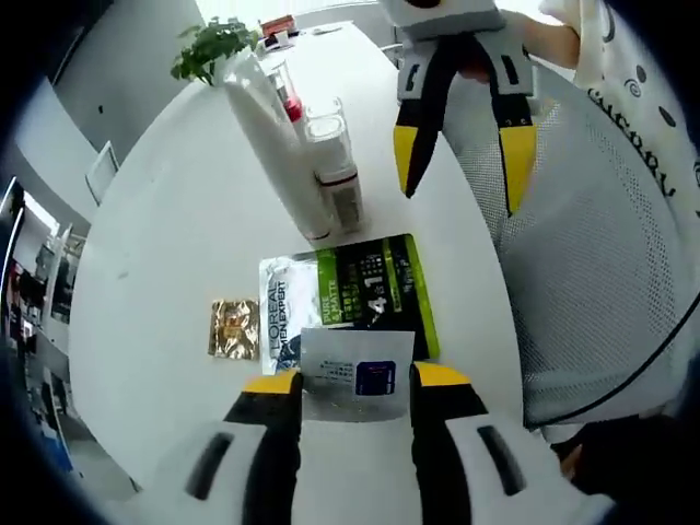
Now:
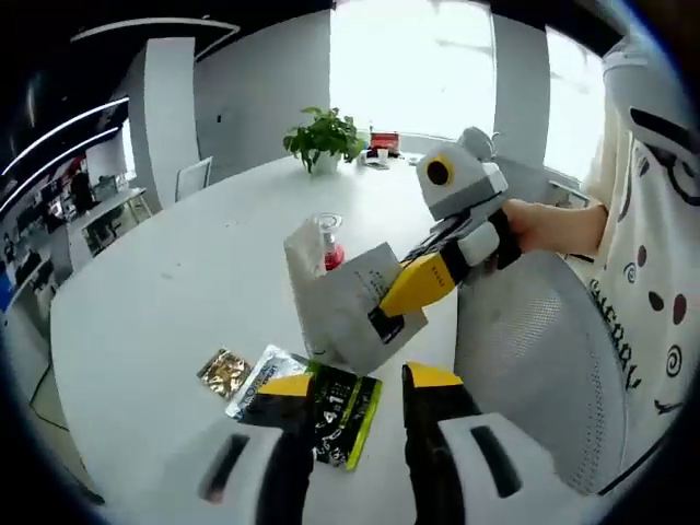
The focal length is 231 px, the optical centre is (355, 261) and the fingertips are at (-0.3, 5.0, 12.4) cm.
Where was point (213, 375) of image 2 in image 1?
[225, 341]
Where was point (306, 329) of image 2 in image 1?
[298, 213]
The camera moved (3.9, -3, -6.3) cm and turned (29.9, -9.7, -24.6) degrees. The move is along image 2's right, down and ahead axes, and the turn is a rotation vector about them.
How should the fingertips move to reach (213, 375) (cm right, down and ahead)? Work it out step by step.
Same point in image 1: (225, 341)
Lens distortion: too large to triangulate
Estimated depth ≈ 23.8 cm
Right of the camera ≈ -18.8 cm
Down from the camera ≈ 15.2 cm
Offset = (right, down, depth) - fingertips = (-18.8, 15.2, 23.8) - (-0.3, 5.0, 12.4) = (-18.5, 10.2, 11.4) cm
Between the fingers? no
